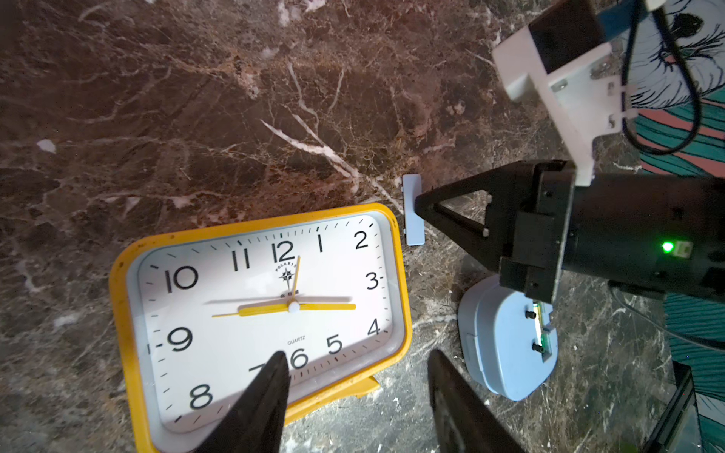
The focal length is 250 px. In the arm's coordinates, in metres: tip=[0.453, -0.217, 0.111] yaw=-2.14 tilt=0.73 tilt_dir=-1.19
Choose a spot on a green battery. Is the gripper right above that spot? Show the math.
Green battery: pixel (540, 329)
Where the gripper would land: (307, 321)
Gap right in the picture ≈ 0.220 m
Gap up in the picture ≈ -0.032 m
Picture right, in the arm's axes = (cos(yaw), sin(yaw)) = (cos(-2.14), sin(-2.14)) = (-0.539, -0.842)
Picture up, in the arm's axes = (-sin(yaw), cos(yaw)) = (0.842, -0.539)
Move = gap right * picture right + gap up * picture up = 0.220 * (-0.539, -0.842) + (-0.032) * (0.842, -0.539) = (-0.146, -0.168) m
Target = tip + move = (0.453, -0.217) + (-0.146, -0.168) = (0.307, -0.385) m
Distance to move = sqrt((-0.146)^2 + (-0.168)^2) = 0.223 m
Lined up (within 0.02 m)? 0.223 >= 0.02, so no
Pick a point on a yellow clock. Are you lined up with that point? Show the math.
Yellow clock: pixel (267, 314)
Where the gripper would land: (307, 321)
Gap right in the picture ≈ -0.023 m
Gap up in the picture ≈ 0.006 m
Picture right, in the arm's axes = (cos(yaw), sin(yaw)) = (cos(-2.14), sin(-2.14)) = (-0.539, -0.842)
Picture up, in the arm's axes = (-sin(yaw), cos(yaw)) = (0.842, -0.539)
Move = gap right * picture right + gap up * picture up = -0.023 * (-0.539, -0.842) + 0.006 * (0.842, -0.539) = (0.017, 0.016) m
Target = tip + move = (0.453, -0.217) + (0.017, 0.016) = (0.470, -0.201) m
Distance to move = sqrt(0.017^2 + 0.016^2) = 0.023 m
Lined up (within 0.02 m)? 0.023 >= 0.02, so no
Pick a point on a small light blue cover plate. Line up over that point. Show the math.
Small light blue cover plate: pixel (409, 213)
Where the gripper would land: (307, 321)
Gap right in the picture ≈ 0.099 m
Gap up in the picture ≈ 0.068 m
Picture right, in the arm's axes = (cos(yaw), sin(yaw)) = (cos(-2.14), sin(-2.14)) = (-0.539, -0.842)
Picture up, in the arm's axes = (-sin(yaw), cos(yaw)) = (0.842, -0.539)
Move = gap right * picture right + gap up * picture up = 0.099 * (-0.539, -0.842) + 0.068 * (0.842, -0.539) = (0.004, -0.120) m
Target = tip + move = (0.453, -0.217) + (0.004, -0.120) = (0.457, -0.337) m
Distance to move = sqrt(0.004^2 + (-0.120)^2) = 0.120 m
Lined up before the move (within 0.02 m)? 0.120 >= 0.02, so no
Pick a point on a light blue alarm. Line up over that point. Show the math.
Light blue alarm: pixel (506, 345)
Where the gripper would land: (307, 321)
Gap right in the picture ≈ 0.169 m
Gap up in the picture ≈ -0.037 m
Picture right, in the arm's axes = (cos(yaw), sin(yaw)) = (cos(-2.14), sin(-2.14)) = (-0.539, -0.842)
Picture up, in the arm's axes = (-sin(yaw), cos(yaw)) = (0.842, -0.539)
Move = gap right * picture right + gap up * picture up = 0.169 * (-0.539, -0.842) + (-0.037) * (0.842, -0.539) = (-0.122, -0.122) m
Target = tip + move = (0.453, -0.217) + (-0.122, -0.122) = (0.331, -0.339) m
Distance to move = sqrt((-0.122)^2 + (-0.122)^2) = 0.173 m
Lined up before the move (within 0.02 m)? 0.173 >= 0.02, so no
